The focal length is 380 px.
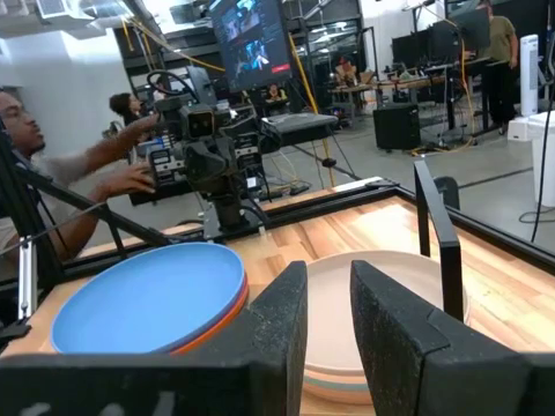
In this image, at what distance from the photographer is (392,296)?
3.17 inches

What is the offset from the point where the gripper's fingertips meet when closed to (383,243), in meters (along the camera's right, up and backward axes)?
(0.159, -0.040, -0.507)

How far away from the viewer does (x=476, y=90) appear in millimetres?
4142

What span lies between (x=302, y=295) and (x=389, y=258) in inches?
13.14

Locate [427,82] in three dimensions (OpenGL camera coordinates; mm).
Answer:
(1658, 1387, -4059)

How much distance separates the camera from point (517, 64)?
3.75 m

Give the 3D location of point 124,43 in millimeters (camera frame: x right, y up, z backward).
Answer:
(-1896, 2045, -4754)

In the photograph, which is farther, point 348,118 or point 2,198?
point 348,118

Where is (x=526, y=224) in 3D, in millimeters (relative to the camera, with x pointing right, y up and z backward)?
(1483, -100, -2141)

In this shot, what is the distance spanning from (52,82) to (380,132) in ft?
13.09

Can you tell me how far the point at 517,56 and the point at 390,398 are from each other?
4669 mm

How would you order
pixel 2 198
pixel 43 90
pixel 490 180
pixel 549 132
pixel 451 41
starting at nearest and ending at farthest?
pixel 2 198 < pixel 549 132 < pixel 490 180 < pixel 451 41 < pixel 43 90

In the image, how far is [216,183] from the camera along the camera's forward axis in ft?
2.37

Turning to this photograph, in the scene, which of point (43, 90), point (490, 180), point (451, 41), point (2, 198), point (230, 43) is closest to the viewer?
point (2, 198)

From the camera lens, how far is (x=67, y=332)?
385mm

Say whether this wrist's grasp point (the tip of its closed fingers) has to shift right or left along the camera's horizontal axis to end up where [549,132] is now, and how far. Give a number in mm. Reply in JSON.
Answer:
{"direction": "right", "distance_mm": 1647}

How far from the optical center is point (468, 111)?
4.09m

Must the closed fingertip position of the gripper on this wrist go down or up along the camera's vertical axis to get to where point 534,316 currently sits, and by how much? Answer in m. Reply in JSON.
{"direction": "down", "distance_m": 0.100}

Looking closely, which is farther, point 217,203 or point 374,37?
point 374,37

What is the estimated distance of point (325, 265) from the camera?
0.41 meters

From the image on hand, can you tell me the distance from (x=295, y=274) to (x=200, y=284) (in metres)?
0.40

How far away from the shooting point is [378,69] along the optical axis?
4.81 meters

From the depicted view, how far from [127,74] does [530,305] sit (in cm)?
515.0

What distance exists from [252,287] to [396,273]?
0.24 m

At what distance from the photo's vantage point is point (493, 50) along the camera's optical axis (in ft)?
12.13

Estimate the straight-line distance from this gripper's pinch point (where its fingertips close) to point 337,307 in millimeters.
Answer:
276

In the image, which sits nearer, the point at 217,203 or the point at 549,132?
the point at 217,203
